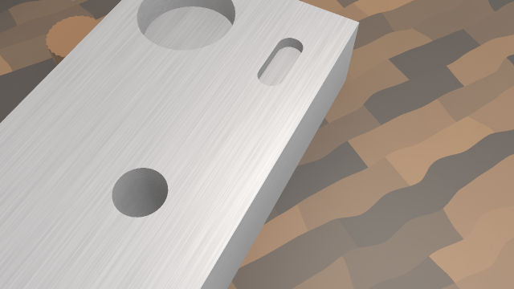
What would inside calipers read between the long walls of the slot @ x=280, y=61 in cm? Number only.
1.3
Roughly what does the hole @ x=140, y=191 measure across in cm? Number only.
2.3
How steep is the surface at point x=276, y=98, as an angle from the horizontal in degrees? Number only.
0
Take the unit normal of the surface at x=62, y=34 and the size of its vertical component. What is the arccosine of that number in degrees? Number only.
0
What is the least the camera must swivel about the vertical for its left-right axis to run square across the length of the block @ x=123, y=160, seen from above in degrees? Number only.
27
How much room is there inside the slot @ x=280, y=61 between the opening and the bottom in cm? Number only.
0.7
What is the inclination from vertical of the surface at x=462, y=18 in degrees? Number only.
90
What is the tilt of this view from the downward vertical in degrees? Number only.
33
